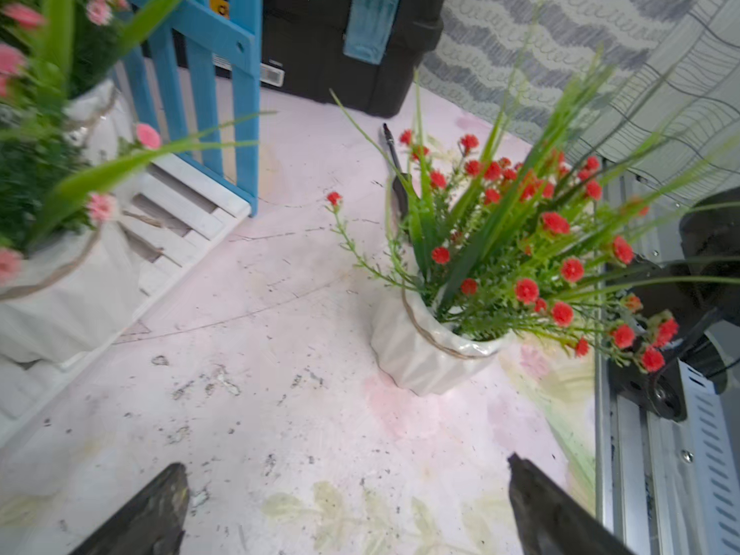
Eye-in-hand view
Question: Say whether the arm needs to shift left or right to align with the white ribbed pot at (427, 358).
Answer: Right.

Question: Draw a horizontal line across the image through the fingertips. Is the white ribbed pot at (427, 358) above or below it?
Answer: Above.

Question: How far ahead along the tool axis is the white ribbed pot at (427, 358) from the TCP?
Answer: About 4.7 in.

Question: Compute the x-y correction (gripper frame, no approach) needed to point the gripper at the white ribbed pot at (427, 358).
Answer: 2.0 in to the right, 2.0 in down.

